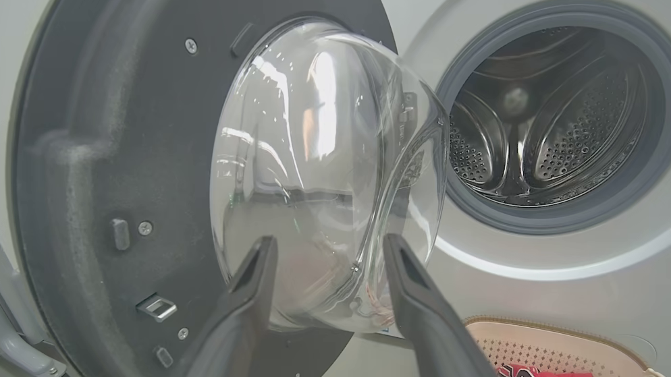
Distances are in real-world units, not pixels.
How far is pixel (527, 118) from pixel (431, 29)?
Around 18.1 centimeters.

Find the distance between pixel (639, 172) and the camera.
About 43.7 centimeters from the camera.

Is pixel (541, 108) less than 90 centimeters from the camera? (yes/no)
Yes.

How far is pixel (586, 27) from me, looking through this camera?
Roughly 40.1 centimeters from the viewpoint.

